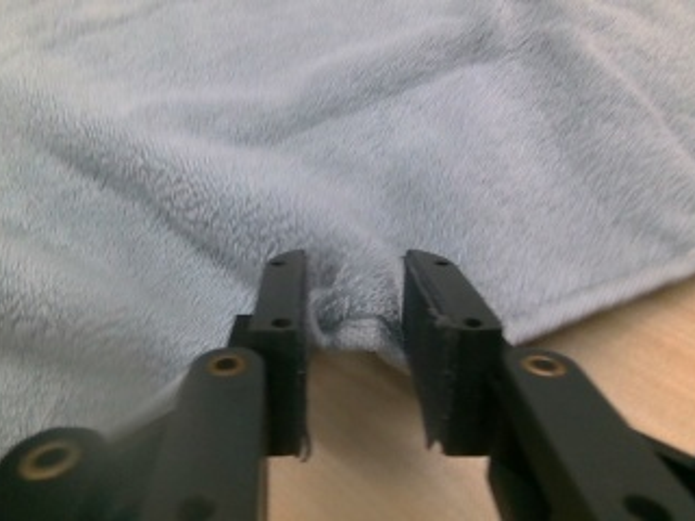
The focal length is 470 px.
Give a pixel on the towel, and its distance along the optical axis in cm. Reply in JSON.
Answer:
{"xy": [181, 163], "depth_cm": 16.6}

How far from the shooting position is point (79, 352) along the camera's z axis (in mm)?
125

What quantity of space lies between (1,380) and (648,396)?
17.4 centimetres

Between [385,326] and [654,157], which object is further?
[654,157]

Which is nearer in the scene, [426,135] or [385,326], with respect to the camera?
[385,326]

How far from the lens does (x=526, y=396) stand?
2.55 inches

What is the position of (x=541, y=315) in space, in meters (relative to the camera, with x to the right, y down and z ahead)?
(0.054, 0.015, 0.136)

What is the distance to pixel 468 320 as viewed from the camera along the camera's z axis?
0.261 feet

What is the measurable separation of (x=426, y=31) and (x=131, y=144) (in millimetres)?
132

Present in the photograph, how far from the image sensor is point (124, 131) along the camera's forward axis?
174mm

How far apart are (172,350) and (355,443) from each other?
0.06 m

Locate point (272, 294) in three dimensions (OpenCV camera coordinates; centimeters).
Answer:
(-1.4, 0.6, 8.7)

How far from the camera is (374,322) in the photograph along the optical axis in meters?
0.12

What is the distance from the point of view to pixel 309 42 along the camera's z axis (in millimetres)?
221

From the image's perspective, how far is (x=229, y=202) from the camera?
15.5 cm

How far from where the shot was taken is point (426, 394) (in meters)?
0.09

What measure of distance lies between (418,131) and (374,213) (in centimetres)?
4.3
